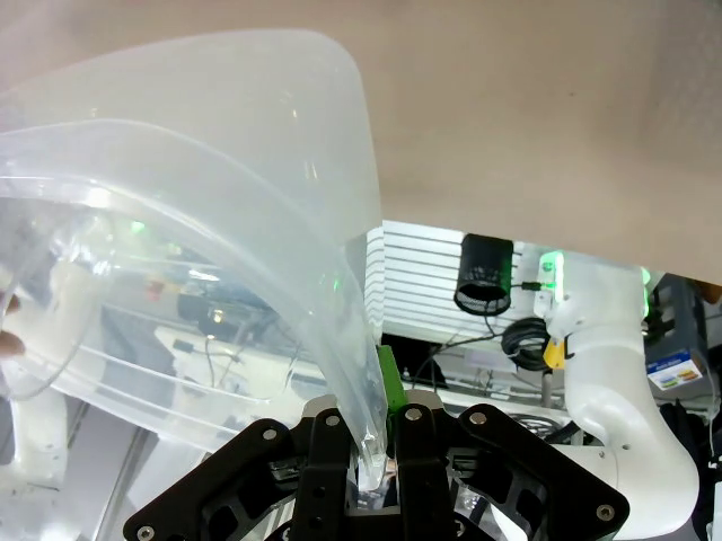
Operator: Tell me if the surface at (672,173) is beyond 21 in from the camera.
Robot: No
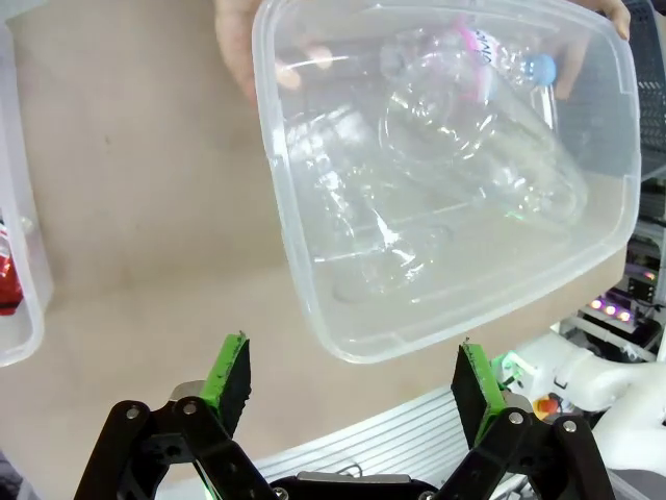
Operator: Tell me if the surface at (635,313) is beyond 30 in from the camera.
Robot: Yes
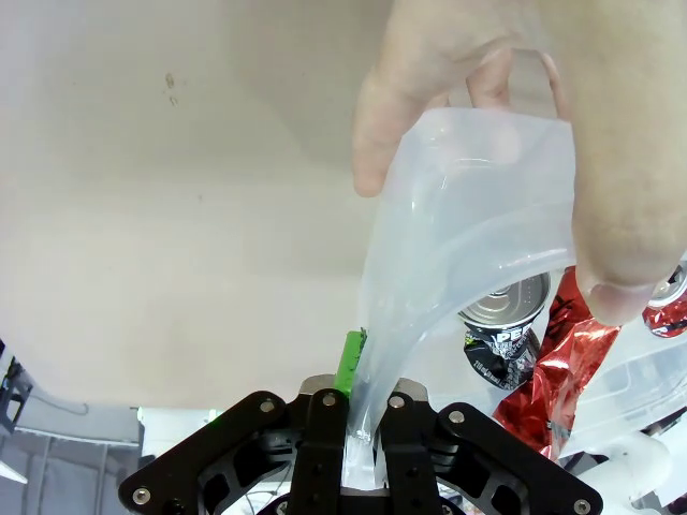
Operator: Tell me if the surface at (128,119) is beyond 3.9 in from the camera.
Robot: Yes
